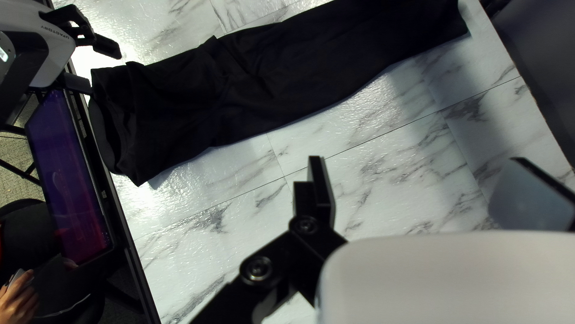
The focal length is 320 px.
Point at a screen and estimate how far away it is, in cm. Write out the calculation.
Location: (68, 180)
Edge pixels: (42, 102), (91, 258)
Apparent size = √((91 - 42)² + (258 - 102)²) = 164 px
True size ≈ 35.0 cm
Depth = focal length · true size / apparent size = 320 · 35.0 / 164 = 68.3 cm
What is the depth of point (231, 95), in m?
0.564
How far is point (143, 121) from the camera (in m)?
0.577
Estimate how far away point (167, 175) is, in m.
0.597
